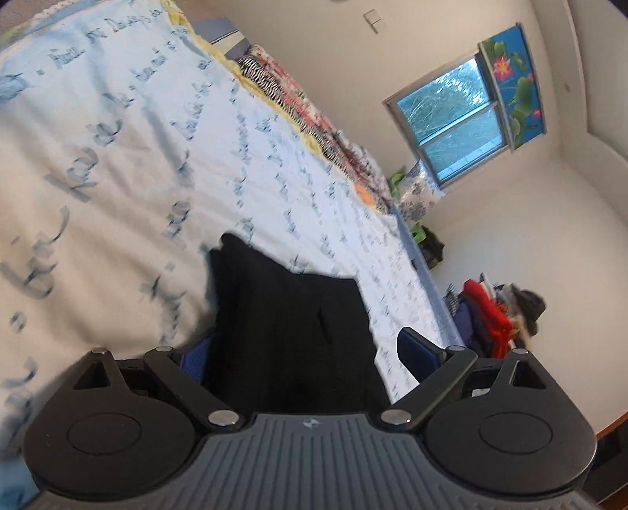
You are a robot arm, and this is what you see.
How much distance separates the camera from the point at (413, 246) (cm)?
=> 138.1 cm
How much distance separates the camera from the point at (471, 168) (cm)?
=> 247.2 cm
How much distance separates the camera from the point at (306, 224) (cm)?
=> 32.3 cm
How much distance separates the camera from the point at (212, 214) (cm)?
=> 18.8 cm
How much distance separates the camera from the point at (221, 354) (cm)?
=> 13.0 cm
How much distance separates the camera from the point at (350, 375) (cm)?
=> 20.0 cm
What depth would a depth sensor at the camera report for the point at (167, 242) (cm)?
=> 14.2 cm
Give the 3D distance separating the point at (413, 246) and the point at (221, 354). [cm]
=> 136.6 cm
